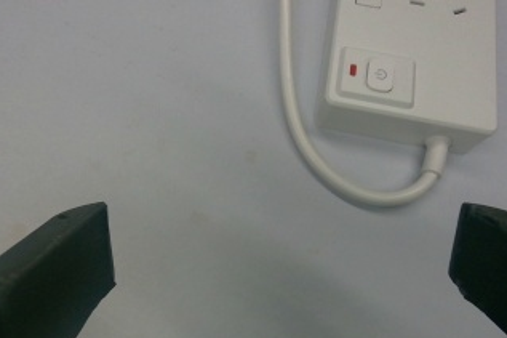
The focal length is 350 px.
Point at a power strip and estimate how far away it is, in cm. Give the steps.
Position in the image: (408, 88)
Edge pixels: (327, 76), (495, 76)
Size in the image = 495 - 327 = 168 px
True size ≈ 8.6 cm
Distance = focal length × true size / size in the image = 350 × 8.6 / 168 = 17.9 cm
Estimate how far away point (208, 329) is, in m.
0.159
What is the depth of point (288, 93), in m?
0.184
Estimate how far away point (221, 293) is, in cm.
16.3
